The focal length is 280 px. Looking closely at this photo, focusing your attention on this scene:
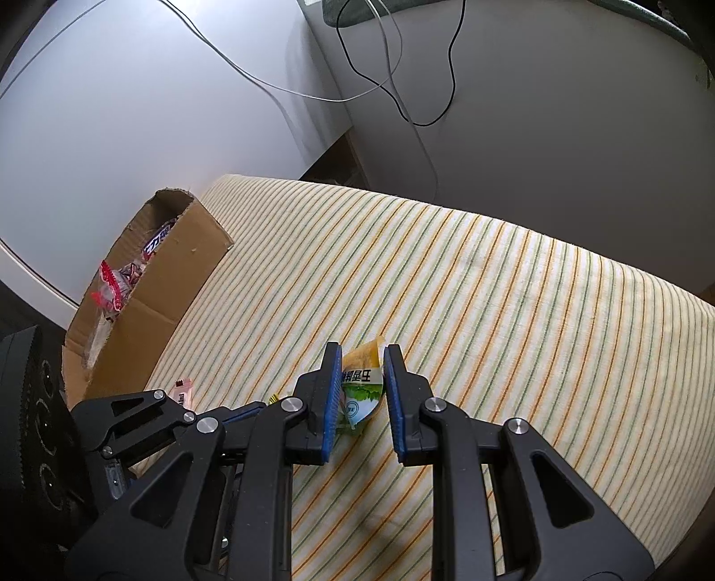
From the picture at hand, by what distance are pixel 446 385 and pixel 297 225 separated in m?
0.171

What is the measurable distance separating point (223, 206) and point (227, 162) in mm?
138

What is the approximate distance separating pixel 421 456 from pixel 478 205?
0.589 metres

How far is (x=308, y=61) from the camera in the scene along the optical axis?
403mm

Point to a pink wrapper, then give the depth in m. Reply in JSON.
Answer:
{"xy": [183, 390], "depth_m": 0.174}

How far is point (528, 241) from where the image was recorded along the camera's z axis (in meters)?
0.152

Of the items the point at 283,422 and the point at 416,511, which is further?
the point at 416,511

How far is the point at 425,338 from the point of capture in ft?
0.476

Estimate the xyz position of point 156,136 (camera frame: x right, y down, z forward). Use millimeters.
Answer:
(-280, -201, 264)

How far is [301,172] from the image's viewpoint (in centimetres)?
51.7

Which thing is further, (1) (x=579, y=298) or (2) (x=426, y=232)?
(2) (x=426, y=232)

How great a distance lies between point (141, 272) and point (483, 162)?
1.837 ft

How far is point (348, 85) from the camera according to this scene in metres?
0.458

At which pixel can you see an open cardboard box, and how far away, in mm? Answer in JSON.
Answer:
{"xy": [179, 278], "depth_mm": 204}

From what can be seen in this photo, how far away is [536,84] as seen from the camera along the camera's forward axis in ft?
0.870

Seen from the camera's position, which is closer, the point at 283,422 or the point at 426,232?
the point at 283,422

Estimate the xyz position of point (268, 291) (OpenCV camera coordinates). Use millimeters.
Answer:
(-67, 7, 198)

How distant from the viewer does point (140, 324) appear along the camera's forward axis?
0.176 meters

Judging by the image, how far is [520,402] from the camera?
110 millimetres
